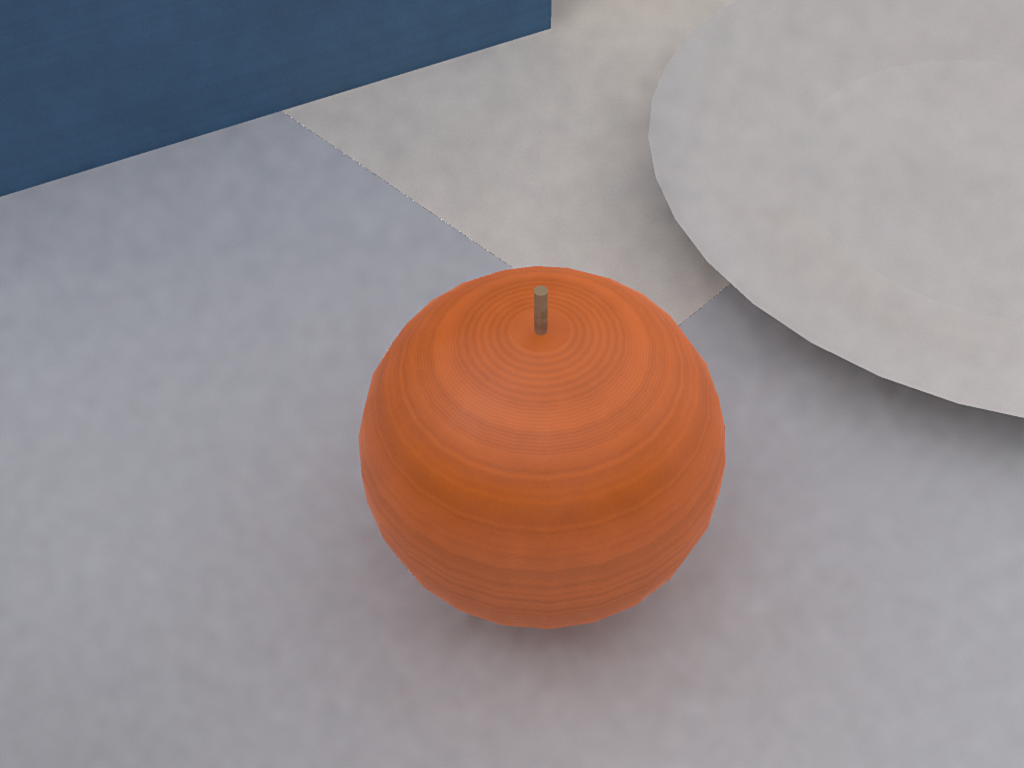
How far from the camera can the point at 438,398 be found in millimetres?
206

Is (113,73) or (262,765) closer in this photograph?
(262,765)

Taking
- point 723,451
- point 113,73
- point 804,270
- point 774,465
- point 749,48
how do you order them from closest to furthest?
1. point 723,451
2. point 774,465
3. point 804,270
4. point 113,73
5. point 749,48

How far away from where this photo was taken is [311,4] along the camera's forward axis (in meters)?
0.35

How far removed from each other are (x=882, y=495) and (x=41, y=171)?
0.844ft

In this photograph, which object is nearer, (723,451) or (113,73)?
(723,451)

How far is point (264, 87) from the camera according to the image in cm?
35.9

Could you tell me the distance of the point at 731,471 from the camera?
271mm

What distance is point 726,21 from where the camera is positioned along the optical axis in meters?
0.37

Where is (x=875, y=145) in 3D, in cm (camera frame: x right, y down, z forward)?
(10.9, -7.2, 34.3)

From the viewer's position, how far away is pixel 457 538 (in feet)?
0.67

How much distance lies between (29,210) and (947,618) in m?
0.27

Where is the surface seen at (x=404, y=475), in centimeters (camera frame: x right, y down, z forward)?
(-2.0, 1.7, 20.9)

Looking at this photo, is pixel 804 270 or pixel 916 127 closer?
pixel 804 270

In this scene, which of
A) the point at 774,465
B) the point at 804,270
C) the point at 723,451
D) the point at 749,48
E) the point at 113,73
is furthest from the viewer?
the point at 749,48

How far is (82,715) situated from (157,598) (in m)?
0.03

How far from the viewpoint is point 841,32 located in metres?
0.37

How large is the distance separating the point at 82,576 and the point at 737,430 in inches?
6.17

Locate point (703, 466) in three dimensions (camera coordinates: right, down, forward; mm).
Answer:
(36, 15, 212)

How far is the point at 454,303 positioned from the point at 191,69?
0.17 m

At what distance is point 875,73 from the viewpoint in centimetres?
36.7

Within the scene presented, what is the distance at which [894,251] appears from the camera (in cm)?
31.3

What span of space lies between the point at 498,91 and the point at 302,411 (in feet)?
0.47
